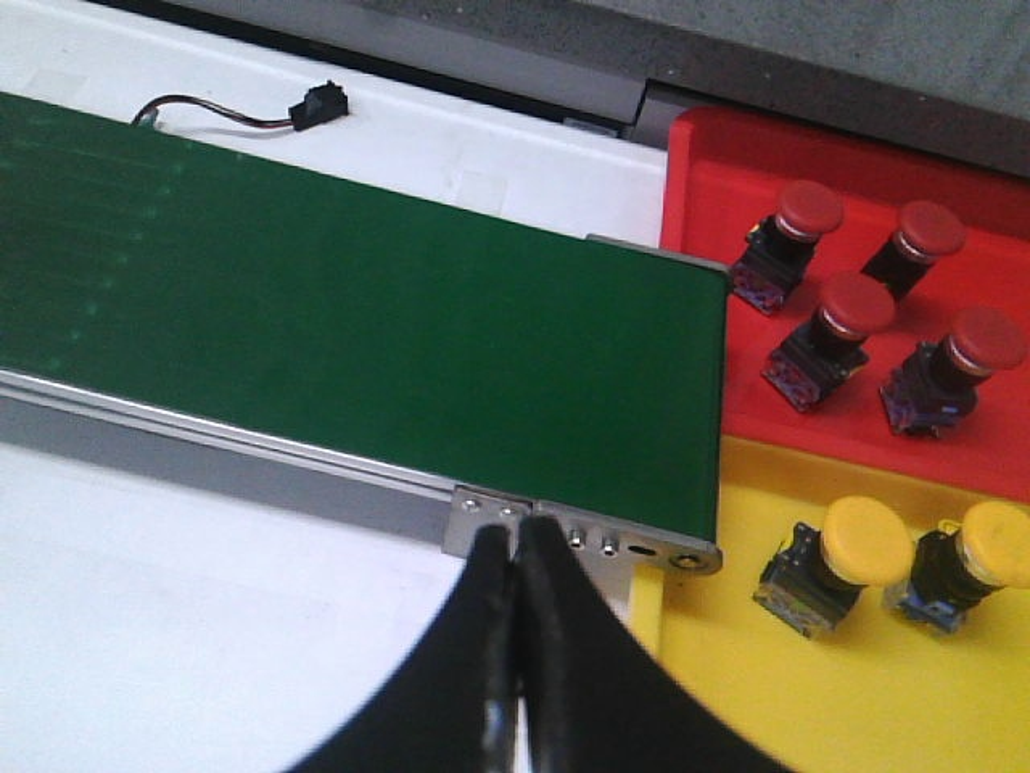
How broad is the yellow button seen at [866, 543]? Reply in plain English.
Answer:
Best guess: 3.7 cm.
Quick one: is the red button seen at [927, 224] under 1 cm wide? Answer yes or no.
Answer:
No
Depth comparison between the red tray seen at [731, 157] and the yellow tray seen at [881, 693]: which is farther? Reply in plain English.
Answer:
The red tray is farther.
How far does the yellow button seen at [866, 543] lie from the point of view of this shot? Reply in plain English.
Answer:
32.5 cm or so.
